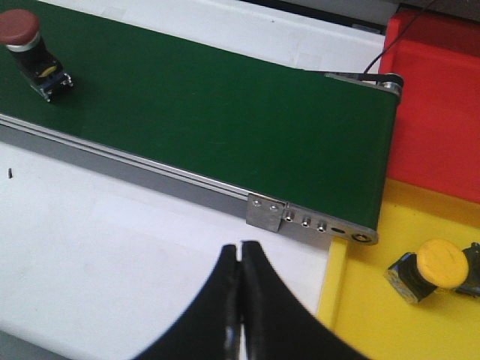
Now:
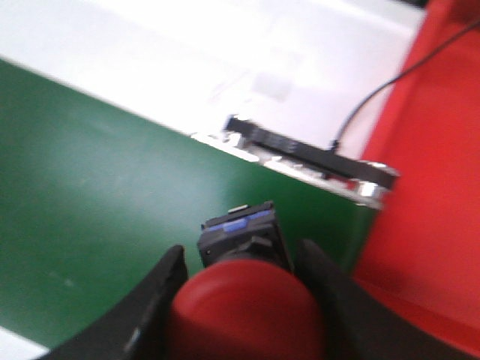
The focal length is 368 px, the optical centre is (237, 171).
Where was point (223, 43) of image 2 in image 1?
[269, 52]
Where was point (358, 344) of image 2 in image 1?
on the gripper
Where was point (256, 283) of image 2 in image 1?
moved
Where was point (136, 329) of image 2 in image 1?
on the gripper
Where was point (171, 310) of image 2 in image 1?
on the gripper
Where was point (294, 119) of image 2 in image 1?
hidden
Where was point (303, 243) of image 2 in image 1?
on the gripper
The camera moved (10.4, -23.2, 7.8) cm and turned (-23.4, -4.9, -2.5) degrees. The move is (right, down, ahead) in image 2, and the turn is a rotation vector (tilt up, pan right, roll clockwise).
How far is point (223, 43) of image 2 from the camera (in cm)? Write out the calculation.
Match in image 1: (269, 52)
Lens distortion: small
Without the rotation = (269, 52) rotated by (23.4, 4.9, 2.5) degrees = (325, -153)
Disparity in y = -153 − 43 = -196 px
Pixels from centre = -153 − 171 = -324 px
Depth = (focal length × move down − pixels from centre × move ahead) ÷ disparity = (368 × (-23.2) − (-324) × 7.8) ÷ (-196) = (-8537.6 − (-2527.2)) ÷ (-196) = -6010.4 ÷ (-196) = 30.7 cm
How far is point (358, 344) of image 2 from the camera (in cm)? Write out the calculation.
Match in image 1: it moves with the camera, so can't triangulate
Depth by eye ≈ 6.3 cm
